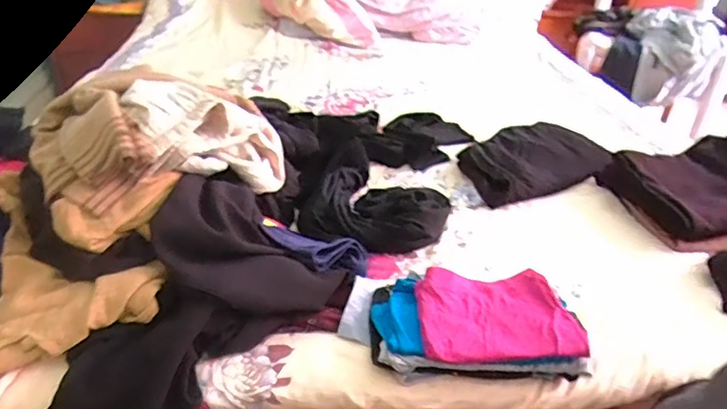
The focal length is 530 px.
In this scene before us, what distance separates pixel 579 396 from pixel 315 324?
0.33 metres

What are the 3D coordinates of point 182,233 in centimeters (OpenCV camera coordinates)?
(-22.5, 3.7, 65.8)

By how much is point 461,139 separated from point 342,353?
0.74 m

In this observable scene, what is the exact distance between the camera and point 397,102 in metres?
1.52

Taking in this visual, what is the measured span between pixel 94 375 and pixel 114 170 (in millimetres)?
240

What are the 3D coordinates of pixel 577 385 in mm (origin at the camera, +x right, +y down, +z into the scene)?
(256, 217, 642)

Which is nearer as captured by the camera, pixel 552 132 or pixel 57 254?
pixel 57 254

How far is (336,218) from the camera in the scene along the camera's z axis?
858 mm

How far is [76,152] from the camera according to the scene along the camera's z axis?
646 mm

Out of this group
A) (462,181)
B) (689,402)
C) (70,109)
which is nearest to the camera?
(689,402)

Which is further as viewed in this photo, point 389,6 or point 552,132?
point 389,6

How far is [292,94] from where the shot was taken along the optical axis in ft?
4.83

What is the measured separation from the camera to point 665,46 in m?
2.16

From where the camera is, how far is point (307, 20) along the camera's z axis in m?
1.95

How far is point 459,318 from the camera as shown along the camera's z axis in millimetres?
640

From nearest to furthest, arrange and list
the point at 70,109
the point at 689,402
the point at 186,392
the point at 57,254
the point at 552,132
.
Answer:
the point at 689,402 < the point at 186,392 < the point at 57,254 < the point at 70,109 < the point at 552,132

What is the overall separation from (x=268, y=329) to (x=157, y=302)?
13.4cm

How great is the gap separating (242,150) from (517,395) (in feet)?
1.67

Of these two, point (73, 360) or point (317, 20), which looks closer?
point (73, 360)

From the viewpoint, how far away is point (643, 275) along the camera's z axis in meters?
0.84

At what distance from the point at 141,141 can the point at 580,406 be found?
0.64 metres

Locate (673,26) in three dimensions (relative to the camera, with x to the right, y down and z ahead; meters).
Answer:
(1.227, -0.707, 2.122)

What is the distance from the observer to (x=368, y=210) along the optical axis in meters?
0.88
